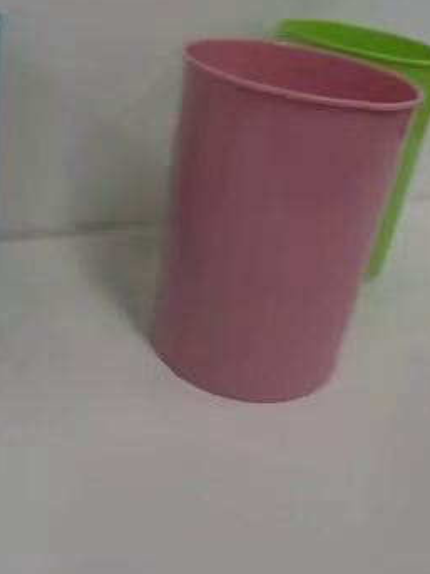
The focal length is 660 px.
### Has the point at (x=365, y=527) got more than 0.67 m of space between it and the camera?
No.

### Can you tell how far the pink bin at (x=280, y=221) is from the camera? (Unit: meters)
0.395

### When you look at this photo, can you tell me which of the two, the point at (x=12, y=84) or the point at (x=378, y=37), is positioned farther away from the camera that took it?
point at (x=378, y=37)

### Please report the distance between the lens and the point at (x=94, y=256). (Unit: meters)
0.621

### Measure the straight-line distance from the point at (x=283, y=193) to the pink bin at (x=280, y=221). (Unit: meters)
0.019

